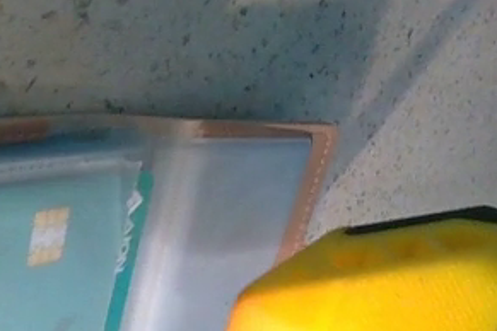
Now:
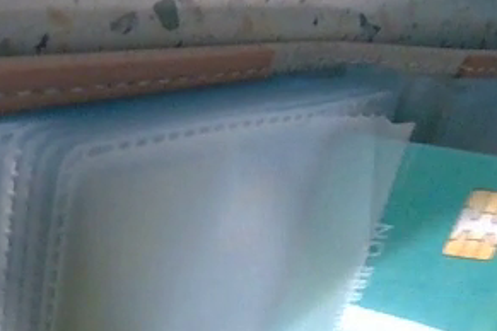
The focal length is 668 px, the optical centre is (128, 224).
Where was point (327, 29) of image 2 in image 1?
[79, 111]
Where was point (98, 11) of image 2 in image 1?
out of view
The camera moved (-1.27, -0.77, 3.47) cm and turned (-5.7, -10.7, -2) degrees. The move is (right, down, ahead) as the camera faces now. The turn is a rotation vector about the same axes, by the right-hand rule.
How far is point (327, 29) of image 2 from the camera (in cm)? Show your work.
Match in image 1: (79, 111)
Lens distortion: small
Corrected for the turn = (79, 111) rotated by (5.7, 10.7, 2) degrees = (210, 41)
Disparity in x = 210 - 327 = -117 px
Pixels from centre = 210 - 128 = 82 px
Depth = (focal length × move right - pixels from centre × move ahead) / disparity = (668 × (-1.27) - 82 × 3.47) / (-117) = (-848.36 - 284.54) / (-117) = -1132.9 / (-117) = 9.7 cm
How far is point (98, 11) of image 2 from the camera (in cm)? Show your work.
Match in image 1: out of view, so can't triangulate
Depth ≈ 7.0 cm
